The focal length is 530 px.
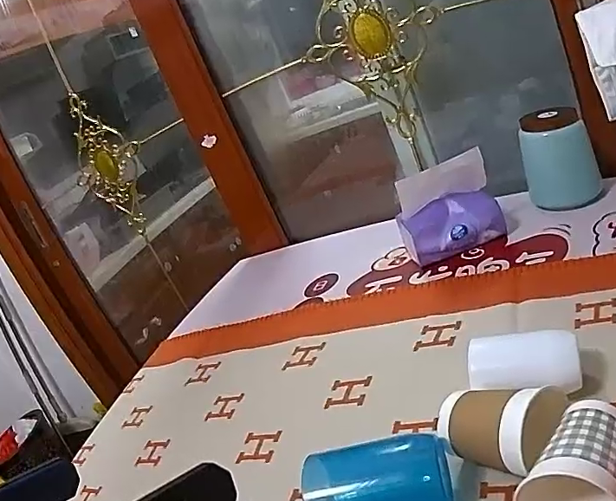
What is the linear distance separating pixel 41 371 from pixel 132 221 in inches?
26.75

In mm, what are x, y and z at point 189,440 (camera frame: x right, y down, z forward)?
(-145, 213, 583)

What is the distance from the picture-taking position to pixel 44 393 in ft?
5.051

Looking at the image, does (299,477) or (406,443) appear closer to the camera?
(406,443)

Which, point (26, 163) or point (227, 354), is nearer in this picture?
point (227, 354)

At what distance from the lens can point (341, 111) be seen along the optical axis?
0.918 meters

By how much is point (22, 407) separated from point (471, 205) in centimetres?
160.5

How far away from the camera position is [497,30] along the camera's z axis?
2.489 ft

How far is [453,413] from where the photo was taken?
1.178ft

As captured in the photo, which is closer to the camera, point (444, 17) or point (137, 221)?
point (444, 17)

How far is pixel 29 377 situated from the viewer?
1489 millimetres

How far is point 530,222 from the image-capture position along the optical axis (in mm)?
707

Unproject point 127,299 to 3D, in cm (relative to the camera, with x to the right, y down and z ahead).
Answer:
(-50.4, 11.4, 142.0)

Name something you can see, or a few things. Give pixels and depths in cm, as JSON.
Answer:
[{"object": "blue plastic cup", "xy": [383, 488], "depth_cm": 33.5}, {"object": "grey checked cup", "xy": [578, 471], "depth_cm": 24.6}, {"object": "white cup", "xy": [523, 360], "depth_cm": 37.7}, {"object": "brown-sleeved paper cup", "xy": [500, 427], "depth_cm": 31.4}]

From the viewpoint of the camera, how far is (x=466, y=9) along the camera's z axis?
760mm

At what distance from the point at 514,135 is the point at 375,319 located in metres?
0.427

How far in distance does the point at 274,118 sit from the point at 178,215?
1.225 feet

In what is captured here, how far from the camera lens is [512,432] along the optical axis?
30.3cm
